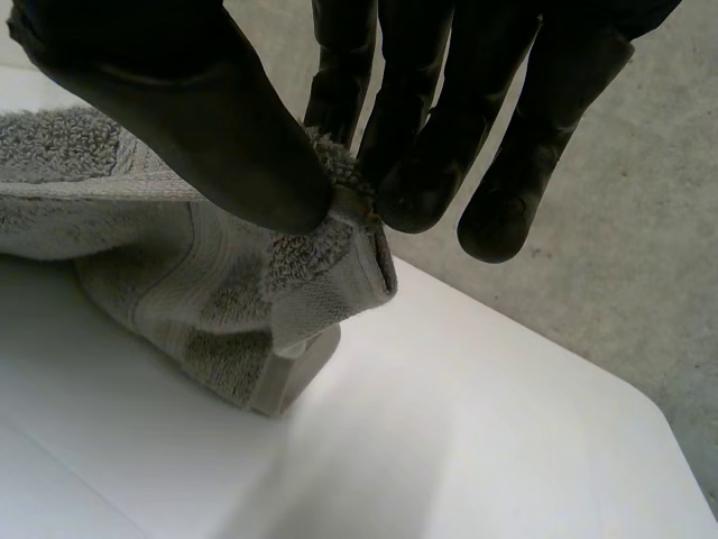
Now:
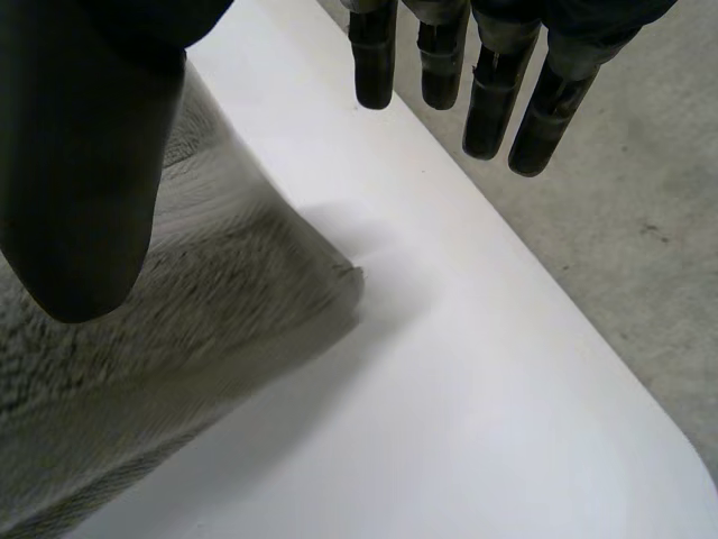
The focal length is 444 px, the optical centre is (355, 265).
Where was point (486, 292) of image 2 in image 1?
[445, 339]
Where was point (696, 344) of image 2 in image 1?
[602, 316]
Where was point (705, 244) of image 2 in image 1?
[573, 249]
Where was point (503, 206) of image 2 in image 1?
[435, 271]
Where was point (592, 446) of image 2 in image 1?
[553, 413]
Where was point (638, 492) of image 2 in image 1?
[596, 431]
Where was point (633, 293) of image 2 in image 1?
[547, 298]
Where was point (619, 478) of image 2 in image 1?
[579, 427]
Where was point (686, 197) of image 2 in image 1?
[547, 223]
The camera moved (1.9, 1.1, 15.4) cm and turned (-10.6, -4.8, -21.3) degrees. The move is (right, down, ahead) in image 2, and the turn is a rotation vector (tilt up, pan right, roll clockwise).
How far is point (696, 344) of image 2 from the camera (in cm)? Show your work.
Same point in image 1: (602, 316)
Lens distortion: small
Corrected for the turn = (602, 316) rotated by (10.6, 4.8, 21.3) degrees = (624, 331)
Disparity in x = 624 - 696 = -72 px
Pixels from centre = 624 - 355 = 269 px
Depth = (focal length × move right - pixels from centre × move ahead) / disparity = (444 × 1.9 - 269 × 15.4) / (-72) = (843.6 - 4142.6) / (-72) = -3299 / (-72) = 45.8 cm
